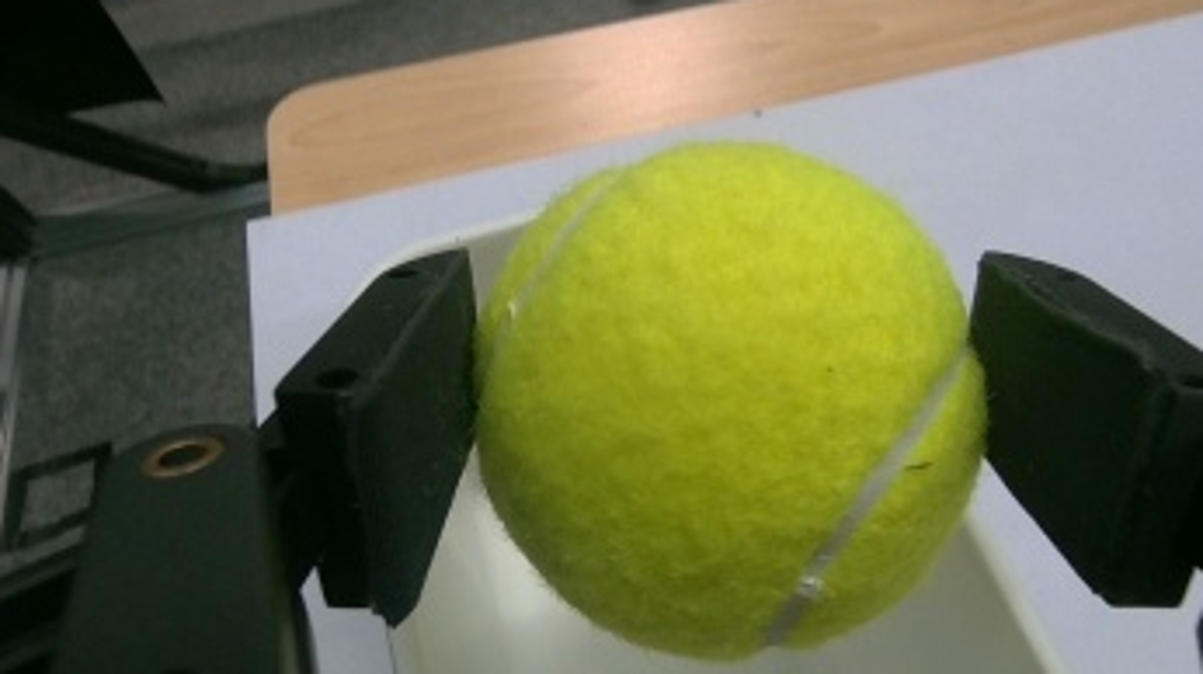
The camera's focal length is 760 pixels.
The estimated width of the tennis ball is 0.066 meters.
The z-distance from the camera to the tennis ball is 0.086 meters.
